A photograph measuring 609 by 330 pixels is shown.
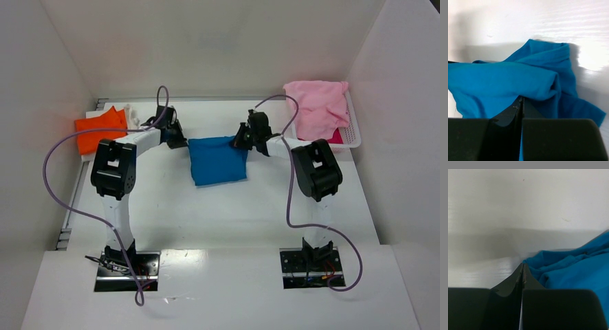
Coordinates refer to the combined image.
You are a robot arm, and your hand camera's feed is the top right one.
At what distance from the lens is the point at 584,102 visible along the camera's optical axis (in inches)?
5.38

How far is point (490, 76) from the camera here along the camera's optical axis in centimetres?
16.5

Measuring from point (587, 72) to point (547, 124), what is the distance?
122 millimetres

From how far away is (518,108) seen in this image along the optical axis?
101 millimetres

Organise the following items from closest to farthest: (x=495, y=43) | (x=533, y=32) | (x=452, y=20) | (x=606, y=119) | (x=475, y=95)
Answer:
(x=606, y=119), (x=533, y=32), (x=475, y=95), (x=495, y=43), (x=452, y=20)

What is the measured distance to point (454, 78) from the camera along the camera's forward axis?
20.1 centimetres

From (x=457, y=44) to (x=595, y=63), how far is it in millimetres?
290

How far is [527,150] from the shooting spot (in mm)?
29

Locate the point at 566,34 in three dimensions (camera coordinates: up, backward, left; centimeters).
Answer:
(5.2, -14.6, -4.2)

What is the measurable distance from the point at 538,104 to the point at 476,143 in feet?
0.371

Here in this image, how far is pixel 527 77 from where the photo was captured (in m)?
0.140

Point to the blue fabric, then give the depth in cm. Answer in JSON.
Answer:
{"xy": [502, 80], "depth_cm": 15.5}

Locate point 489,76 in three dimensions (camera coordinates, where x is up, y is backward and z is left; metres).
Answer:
(0.005, -0.166, 0.049)

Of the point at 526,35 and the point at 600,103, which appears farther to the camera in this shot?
the point at 526,35

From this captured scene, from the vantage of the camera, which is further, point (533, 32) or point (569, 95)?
point (533, 32)

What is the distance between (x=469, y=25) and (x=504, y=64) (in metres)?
0.157

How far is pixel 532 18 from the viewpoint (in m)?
0.170

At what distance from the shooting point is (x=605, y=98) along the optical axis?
0.432 feet
